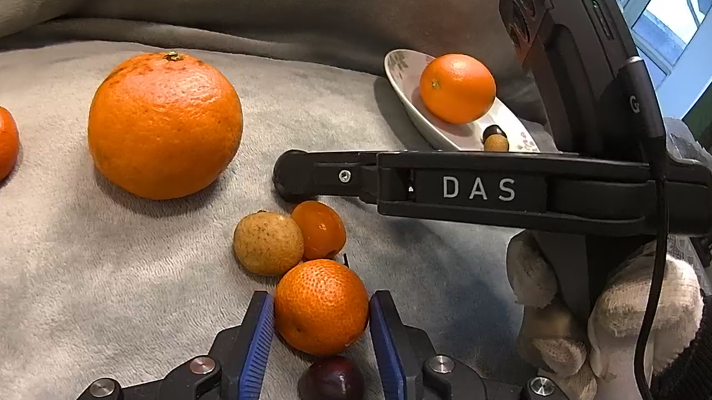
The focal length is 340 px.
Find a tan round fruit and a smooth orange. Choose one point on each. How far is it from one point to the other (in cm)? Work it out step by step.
Tan round fruit: at (268, 241), depth ~ 13.1 cm
Smooth orange: at (163, 116), depth ~ 11.2 cm
Gap across the image ~ 6.0 cm
Depth gap = 13.1 - 11.2 = 1.9 cm
Distance = sqrt(gap across the image**2 + depth gap**2) = sqrt(6.0**2 + 1.9**2) = 6.3 cm
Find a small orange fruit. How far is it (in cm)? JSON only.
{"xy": [456, 86], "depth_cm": 25.0}
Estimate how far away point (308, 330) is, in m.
0.112
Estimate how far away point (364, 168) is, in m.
0.128
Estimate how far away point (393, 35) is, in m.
0.285
